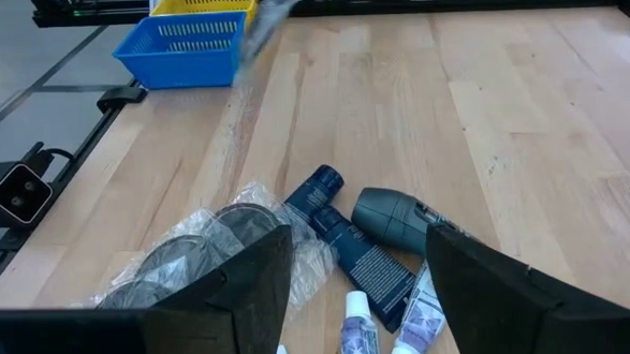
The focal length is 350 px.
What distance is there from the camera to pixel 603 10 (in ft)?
1.765

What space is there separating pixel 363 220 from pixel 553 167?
0.681 ft

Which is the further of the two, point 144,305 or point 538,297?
point 144,305

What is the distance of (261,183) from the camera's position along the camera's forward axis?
334mm

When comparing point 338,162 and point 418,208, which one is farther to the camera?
point 338,162

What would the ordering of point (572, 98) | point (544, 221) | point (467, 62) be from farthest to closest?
point (467, 62) > point (572, 98) > point (544, 221)

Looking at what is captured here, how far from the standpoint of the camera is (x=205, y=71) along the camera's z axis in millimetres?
449

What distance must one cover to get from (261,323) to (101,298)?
0.265 meters

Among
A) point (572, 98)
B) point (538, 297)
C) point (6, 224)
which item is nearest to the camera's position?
point (538, 297)

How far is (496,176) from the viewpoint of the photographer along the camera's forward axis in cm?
32.7

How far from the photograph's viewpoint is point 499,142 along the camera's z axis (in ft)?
1.174

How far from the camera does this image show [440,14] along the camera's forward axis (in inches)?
22.45

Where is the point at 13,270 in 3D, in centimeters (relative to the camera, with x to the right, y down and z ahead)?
(-25.7, 8.0, 30.0)

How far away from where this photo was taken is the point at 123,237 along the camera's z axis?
31.5 centimetres

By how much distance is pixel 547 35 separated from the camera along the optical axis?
1.633 feet

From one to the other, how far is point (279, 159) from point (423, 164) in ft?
0.484

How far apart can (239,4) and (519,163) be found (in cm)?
49.9

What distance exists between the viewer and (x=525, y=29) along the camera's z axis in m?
0.515

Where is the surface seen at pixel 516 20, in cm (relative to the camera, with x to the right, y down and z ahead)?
(31.8, -24.6, 53.6)

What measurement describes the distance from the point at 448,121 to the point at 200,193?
27.6 cm

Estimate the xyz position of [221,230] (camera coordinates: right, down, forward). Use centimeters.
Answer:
(-7.7, 4.4, 28.9)

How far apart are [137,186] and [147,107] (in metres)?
0.139
